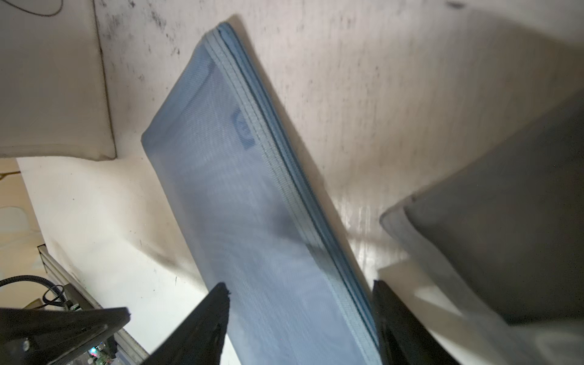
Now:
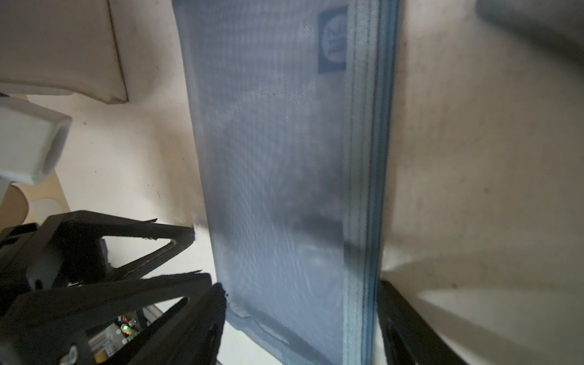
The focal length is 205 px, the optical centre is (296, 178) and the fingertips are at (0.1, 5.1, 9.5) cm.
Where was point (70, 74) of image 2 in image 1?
[62, 139]
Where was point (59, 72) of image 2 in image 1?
[51, 139]
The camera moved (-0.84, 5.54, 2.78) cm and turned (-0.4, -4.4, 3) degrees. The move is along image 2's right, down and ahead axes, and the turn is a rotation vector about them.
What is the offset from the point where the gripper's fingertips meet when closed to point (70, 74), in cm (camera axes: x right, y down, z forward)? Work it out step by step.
Same point in image 1: (62, 139)
Lens distortion: small
Without the rotation = (62, 139) rotated by (0.4, 4.4, -3) degrees = (94, 152)
Parallax in y = 152 - 74 = 78 px
Pixels from centre = 152 - 178 = -26 px
Depth = (focal length · move down - pixels from centre · move ahead) / parallax = (205 · 5.54 - (-26) · 2.78) / 78 = (1135.7 - (-72.28)) / 78 = 1207.98 / 78 = 15.5 cm
Right of the camera ≈ -17.3 cm
Down from the camera ≈ -7.4 cm
From the fingertips = (right, down, depth) - fingertips = (-17.3, -7.4, 15.5) - (0.1, 5.1, 9.5) = (-17.4, -12.5, 6.0) cm
Between the fingers? no
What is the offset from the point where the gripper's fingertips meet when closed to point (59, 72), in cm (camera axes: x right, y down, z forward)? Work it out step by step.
Same point in image 1: (51, 139)
Lens distortion: small
Without the rotation = (51, 139) rotated by (0.4, 4.4, -3) degrees = (84, 152)
Parallax in y = 152 - 72 = 80 px
Pixels from centre = 152 - 178 = -26 px
Depth = (focal length · move down - pixels from centre · move ahead) / parallax = (205 · 5.54 - (-26) · 2.78) / 80 = (1135.7 - (-72.28)) / 80 = 1207.98 / 80 = 15.1 cm
Right of the camera ≈ -17.6 cm
Down from the camera ≈ -7.3 cm
From the fingertips = (right, down, depth) - fingertips = (-17.6, -7.3, 15.1) - (0.1, 5.1, 9.5) = (-17.7, -12.4, 5.6) cm
Between the fingers? no
